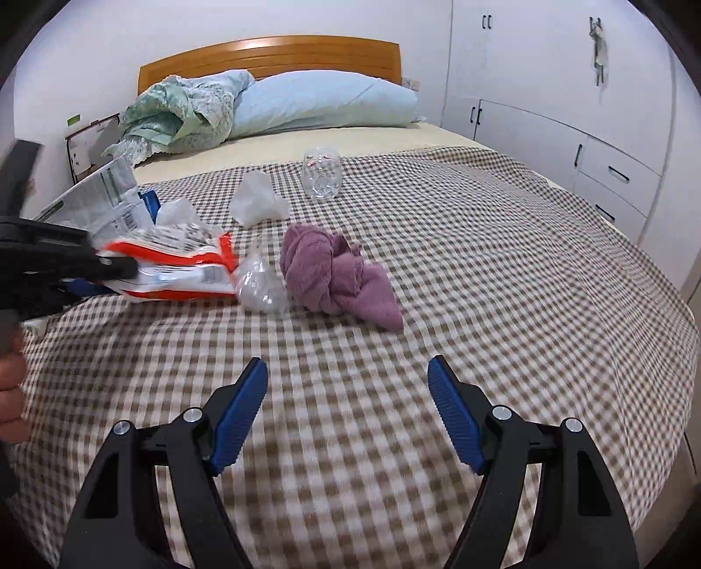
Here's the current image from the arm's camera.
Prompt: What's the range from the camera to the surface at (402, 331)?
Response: ~198mm

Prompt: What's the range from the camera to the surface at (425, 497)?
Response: ~106mm

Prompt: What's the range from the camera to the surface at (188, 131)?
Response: ~646mm

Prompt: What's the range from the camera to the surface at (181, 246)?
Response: ~218mm

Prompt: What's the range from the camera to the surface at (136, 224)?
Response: ~225mm

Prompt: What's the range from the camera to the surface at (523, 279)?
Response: ~258mm

